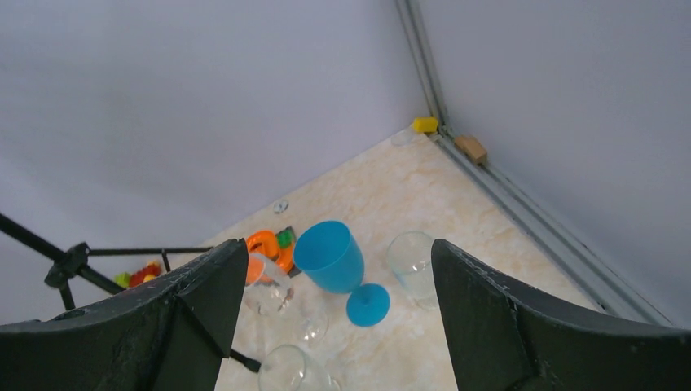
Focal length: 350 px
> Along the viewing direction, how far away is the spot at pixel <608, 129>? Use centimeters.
approximately 36.8 cm
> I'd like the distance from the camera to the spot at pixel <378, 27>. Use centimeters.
approximately 69.2 cm
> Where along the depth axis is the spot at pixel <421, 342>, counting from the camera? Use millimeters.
approximately 489 mm
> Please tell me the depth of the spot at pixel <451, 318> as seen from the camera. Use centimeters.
approximately 12.1 cm
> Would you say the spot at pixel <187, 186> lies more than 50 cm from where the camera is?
yes
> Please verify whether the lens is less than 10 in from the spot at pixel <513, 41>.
no
